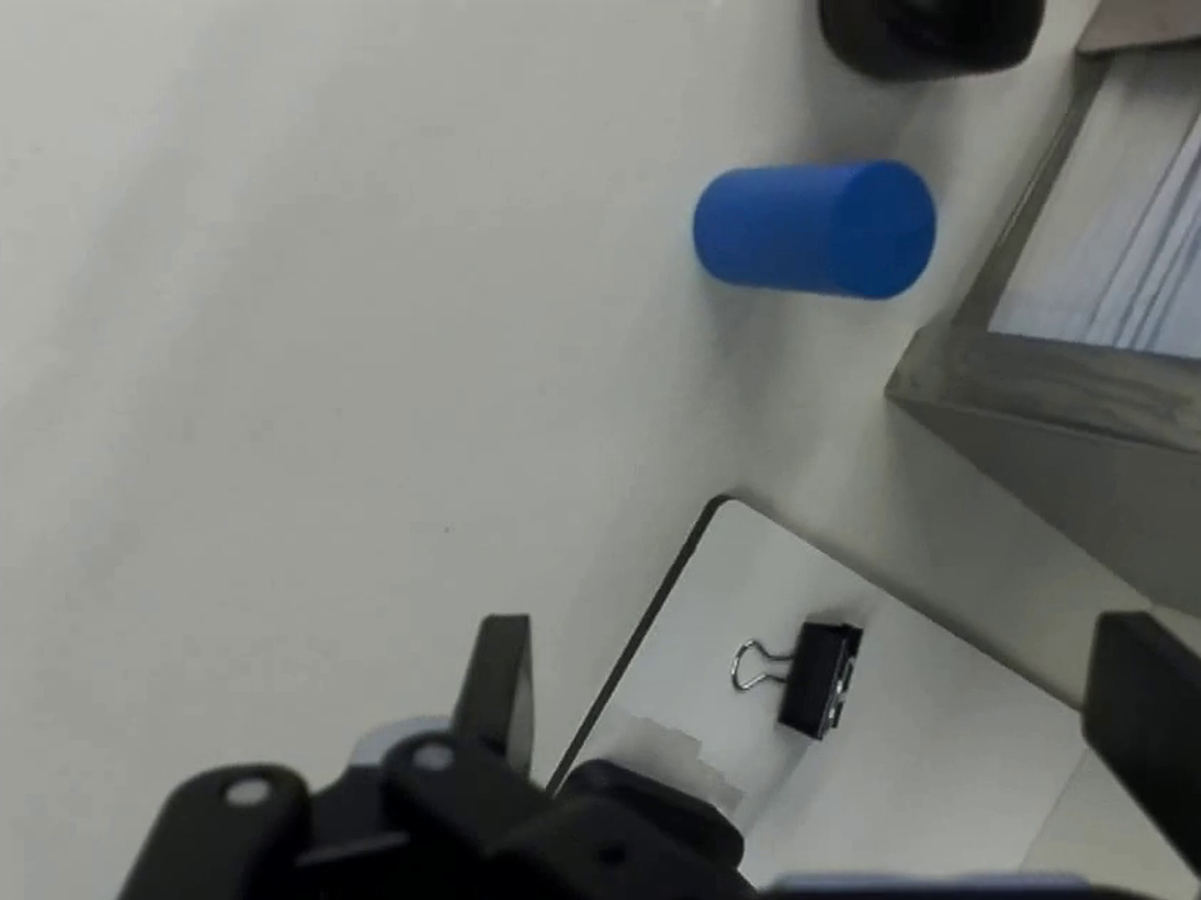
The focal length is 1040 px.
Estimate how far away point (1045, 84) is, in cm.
31.3
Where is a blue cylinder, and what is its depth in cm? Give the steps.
Location: (806, 228)
Edge pixels: (814, 166), (814, 292)
Span in the image = 292 − 166 = 126 px
Actual span ≈ 2.8 cm
Distance = focal length × actual span ÷ span in the image = 1040 × 2.8 ÷ 126 = 23.1 cm
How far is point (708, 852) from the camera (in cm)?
30.3
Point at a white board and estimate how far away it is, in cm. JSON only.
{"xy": [919, 795], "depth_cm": 37.3}
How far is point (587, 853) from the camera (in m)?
0.091
